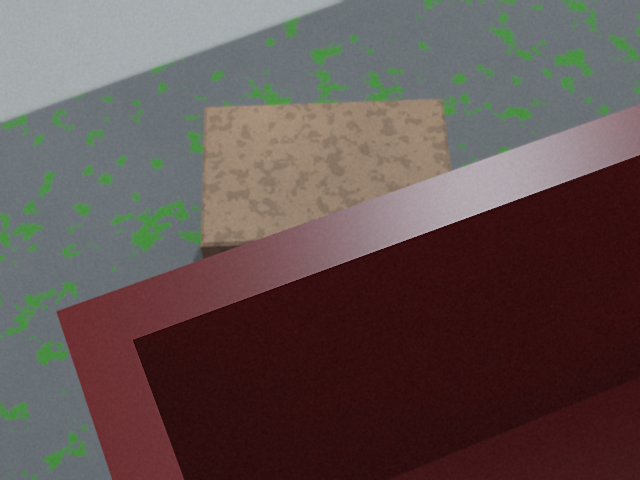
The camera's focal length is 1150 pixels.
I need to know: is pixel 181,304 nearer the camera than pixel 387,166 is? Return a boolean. true
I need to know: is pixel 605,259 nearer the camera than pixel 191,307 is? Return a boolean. false
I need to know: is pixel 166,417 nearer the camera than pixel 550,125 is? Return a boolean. true
